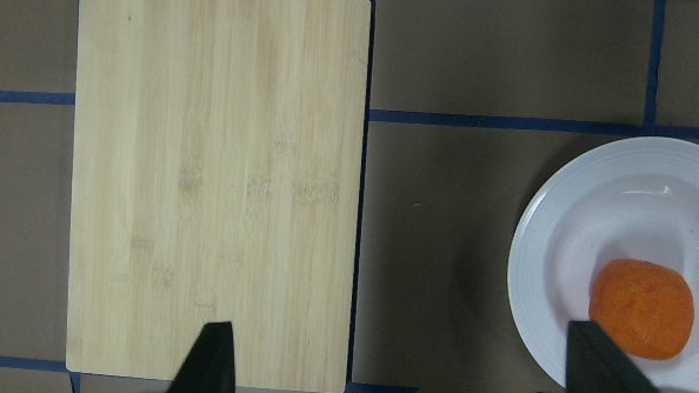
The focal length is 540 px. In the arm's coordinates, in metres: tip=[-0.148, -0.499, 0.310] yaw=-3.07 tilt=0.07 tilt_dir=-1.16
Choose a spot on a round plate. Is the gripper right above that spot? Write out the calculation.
Round plate: at (636, 197)
Going straight down, the gripper lands at: (376, 192)
Offset right in the image ≈ 0.215 m
Offset up in the image ≈ -0.002 m
Image right, in the arm's axes = (cos(yaw), sin(yaw)) = (cos(-3.07), sin(-3.07)) = (-0.997, -0.072)
Image up, in the arm's axes = (-sin(yaw), cos(yaw)) = (0.072, -0.997)
Move = offset right × image right + offset up × image up = 0.215 × (-0.997, -0.072) + (-0.002) × (0.072, -0.997) = (-0.214, -0.013) m
Target = tip + move = (-0.148, -0.499) + (-0.214, -0.013) = (-0.362, -0.512) m
Distance to move = √((-0.214)² + (-0.013)²) = 0.214 m
Lined up (within 0.02 m)? 0.214 ≥ 0.02, so no
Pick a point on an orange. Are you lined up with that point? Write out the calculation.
Orange: at (640, 299)
Going straight down, the gripper lands at: (376, 192)
Offset right in the image ≈ 0.195 m
Offset up in the image ≈ -0.071 m
Image right, in the arm's axes = (cos(yaw), sin(yaw)) = (cos(-3.07), sin(-3.07)) = (-0.997, -0.072)
Image up, in the arm's axes = (-sin(yaw), cos(yaw)) = (0.072, -0.997)
Move = offset right × image right + offset up × image up = 0.195 × (-0.997, -0.072) + (-0.071) × (0.072, -0.997) = (-0.200, 0.057) m
Target = tip + move = (-0.148, -0.499) + (-0.200, 0.057) = (-0.348, -0.442) m
Distance to move = √((-0.200)² + 0.057²) = 0.208 m
Lined up (within 0.02 m)? 0.208 ≥ 0.02, so no
